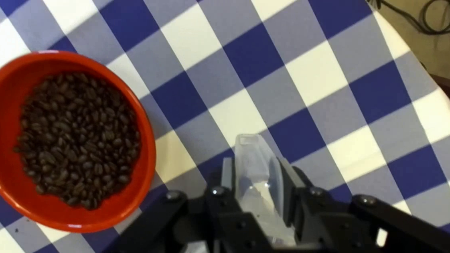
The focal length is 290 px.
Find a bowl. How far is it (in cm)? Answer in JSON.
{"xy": [5, 140], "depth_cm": 29.4}
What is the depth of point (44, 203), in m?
0.30
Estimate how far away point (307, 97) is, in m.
0.28
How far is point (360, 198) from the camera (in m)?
0.12
